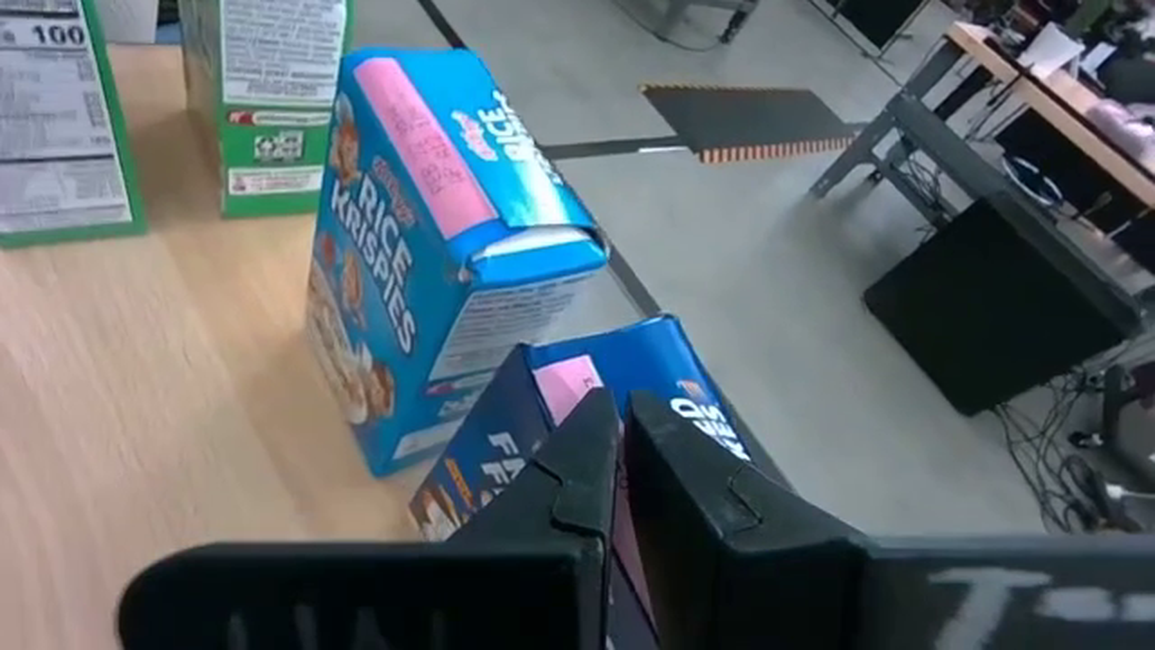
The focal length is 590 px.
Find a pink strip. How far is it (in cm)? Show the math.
Location: (452, 192)
Edge pixels: (400, 156), (443, 132)
Apparent size = sqrt((443 - 400)^2 + (156 - 132)^2) = 49 px
Actual size: about 1.1 cm
Distance = focal length * actual size / apparent size = 590 * 1.1 / 49 = 13.2 cm
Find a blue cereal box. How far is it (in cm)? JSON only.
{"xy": [459, 250], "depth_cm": 12.0}
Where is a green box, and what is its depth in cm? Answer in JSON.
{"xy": [69, 195], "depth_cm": 19.5}
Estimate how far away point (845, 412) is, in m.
1.858
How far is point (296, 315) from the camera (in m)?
0.230
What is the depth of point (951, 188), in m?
2.489
